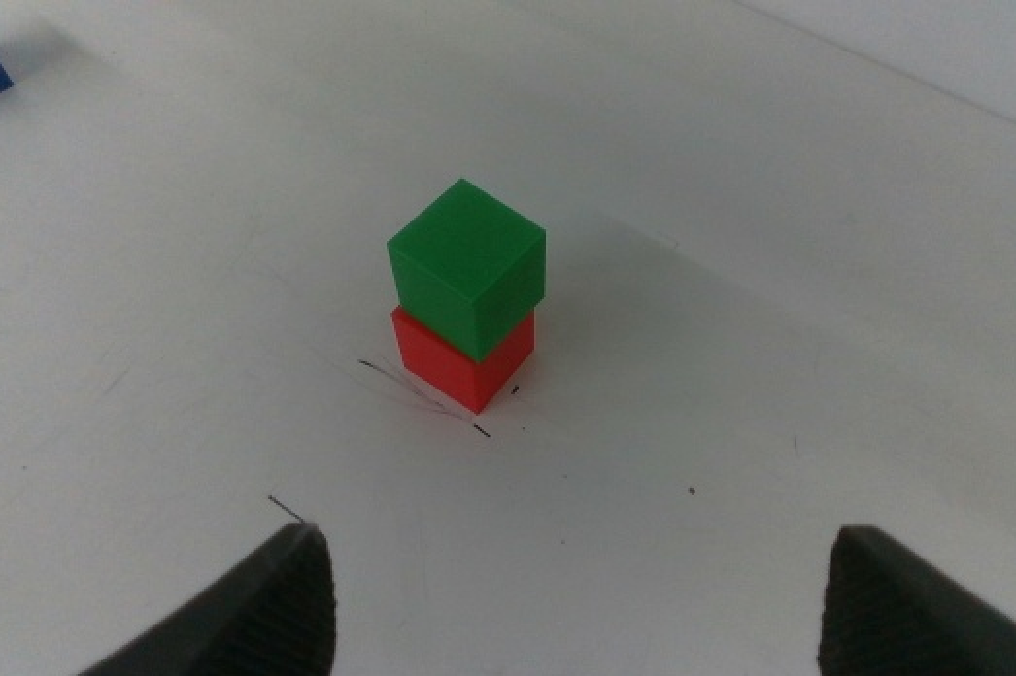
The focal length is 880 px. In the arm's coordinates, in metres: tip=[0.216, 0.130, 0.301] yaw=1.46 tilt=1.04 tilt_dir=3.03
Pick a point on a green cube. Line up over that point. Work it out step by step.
Green cube: pixel (469, 263)
Going straight down, the gripper lands: below the image
Offset right in the image ≈ -0.035 m
Offset up in the image ≈ 0.212 m
Image right, in the arm's axes = (cos(yaw), sin(yaw)) = (cos(1.46), sin(1.46)) = (0.111, 0.994)
Image up, in the arm's axes = (-sin(yaw), cos(yaw)) = (-0.994, 0.111)
Move = offset right × image right + offset up × image up = -0.035 × (0.111, 0.994) + 0.212 × (-0.994, 0.111) = (-0.215, -0.011) m
New position = tip + move = (0.216, 0.130) + (-0.215, -0.011) = (0.001, 0.119) m
Length of the move = √((-0.215)² + (-0.011)²) = 0.215 m
Lined up before the move (within 0.02 m)? 0.215 ≥ 0.02, so no
